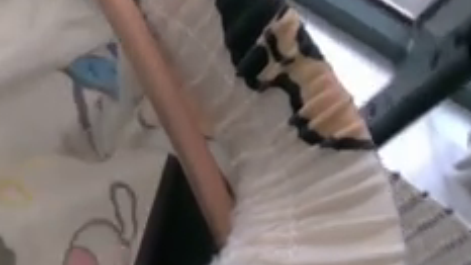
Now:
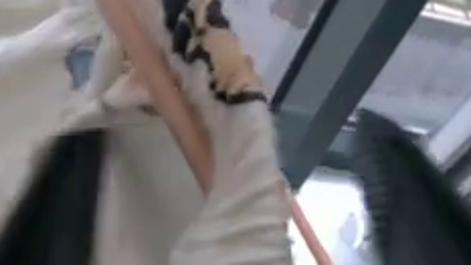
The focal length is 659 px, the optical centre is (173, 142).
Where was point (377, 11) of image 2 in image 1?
out of view
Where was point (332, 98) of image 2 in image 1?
out of view
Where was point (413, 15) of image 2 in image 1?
out of view
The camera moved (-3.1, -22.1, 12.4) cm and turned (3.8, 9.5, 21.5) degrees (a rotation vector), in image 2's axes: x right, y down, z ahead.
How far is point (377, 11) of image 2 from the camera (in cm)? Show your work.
Same point in image 1: out of view, so can't triangulate
Depth ~ 106.9 cm
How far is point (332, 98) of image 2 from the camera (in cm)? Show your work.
Same point in image 1: out of view, so can't triangulate
Depth ~ 118.6 cm
